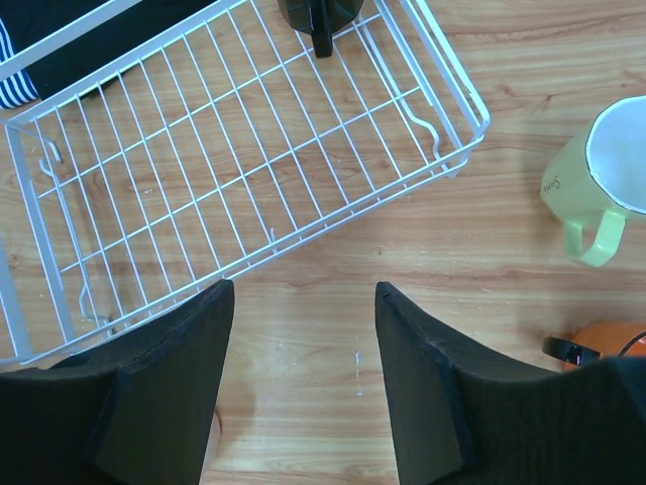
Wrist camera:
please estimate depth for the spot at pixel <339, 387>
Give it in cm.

37.6

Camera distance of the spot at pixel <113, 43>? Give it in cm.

43.7

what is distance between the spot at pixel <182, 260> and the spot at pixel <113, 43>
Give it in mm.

257

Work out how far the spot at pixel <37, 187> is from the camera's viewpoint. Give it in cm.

45.8

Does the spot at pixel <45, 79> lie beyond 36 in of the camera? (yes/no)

No.

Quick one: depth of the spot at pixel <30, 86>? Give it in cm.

46.1

